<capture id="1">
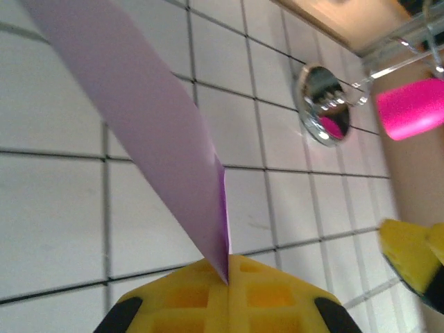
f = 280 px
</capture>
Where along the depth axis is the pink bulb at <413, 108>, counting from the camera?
approx. 41.4 cm
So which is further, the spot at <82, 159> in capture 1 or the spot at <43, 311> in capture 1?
the spot at <82, 159> in capture 1
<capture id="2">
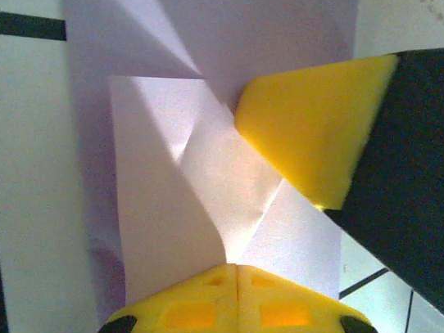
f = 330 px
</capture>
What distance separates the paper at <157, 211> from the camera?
approx. 8.5 cm
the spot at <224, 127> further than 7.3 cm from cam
yes
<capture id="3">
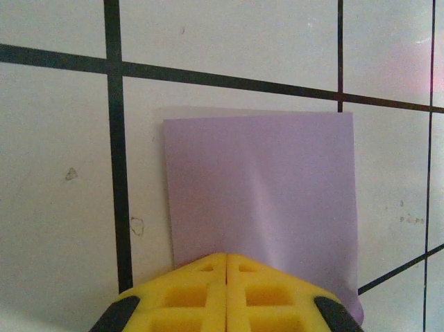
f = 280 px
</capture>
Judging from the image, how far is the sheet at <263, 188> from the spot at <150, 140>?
approx. 4.7 cm
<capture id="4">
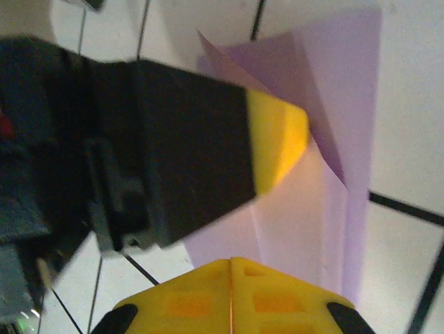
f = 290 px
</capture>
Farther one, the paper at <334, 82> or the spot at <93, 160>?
the paper at <334, 82>
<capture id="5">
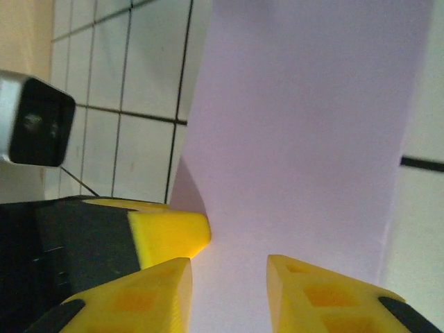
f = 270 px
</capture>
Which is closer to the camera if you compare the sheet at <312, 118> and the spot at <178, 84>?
the sheet at <312, 118>
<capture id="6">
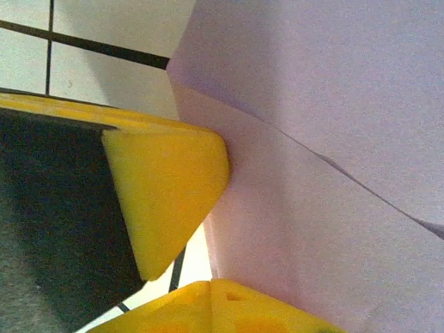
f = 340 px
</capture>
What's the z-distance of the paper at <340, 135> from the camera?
approx. 7.8 cm
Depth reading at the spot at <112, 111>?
approx. 9.6 cm
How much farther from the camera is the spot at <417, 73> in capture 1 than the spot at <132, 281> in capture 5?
54.5 cm
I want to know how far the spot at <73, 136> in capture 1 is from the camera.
approx. 22.4 cm
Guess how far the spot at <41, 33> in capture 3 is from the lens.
approx. 6.4 cm
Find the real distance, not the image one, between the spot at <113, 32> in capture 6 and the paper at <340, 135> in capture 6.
approx. 9.1 cm
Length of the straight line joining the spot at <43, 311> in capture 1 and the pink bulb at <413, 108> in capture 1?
approx. 51.0 cm
